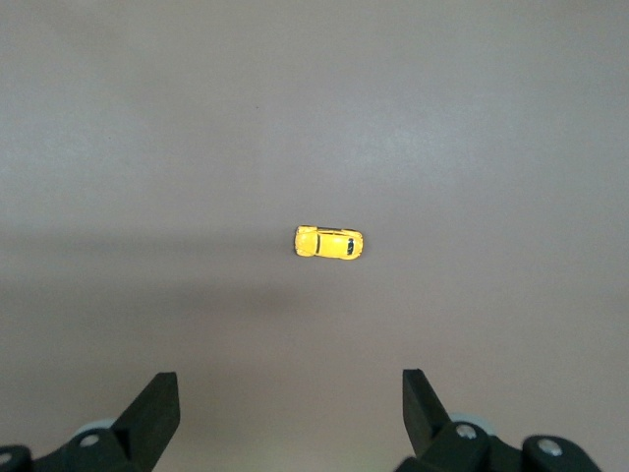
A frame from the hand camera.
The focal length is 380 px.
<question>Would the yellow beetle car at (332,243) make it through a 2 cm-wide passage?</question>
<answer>no</answer>
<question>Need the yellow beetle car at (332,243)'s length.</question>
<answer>10.4 cm</answer>
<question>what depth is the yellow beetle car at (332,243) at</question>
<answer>57.0 cm</answer>
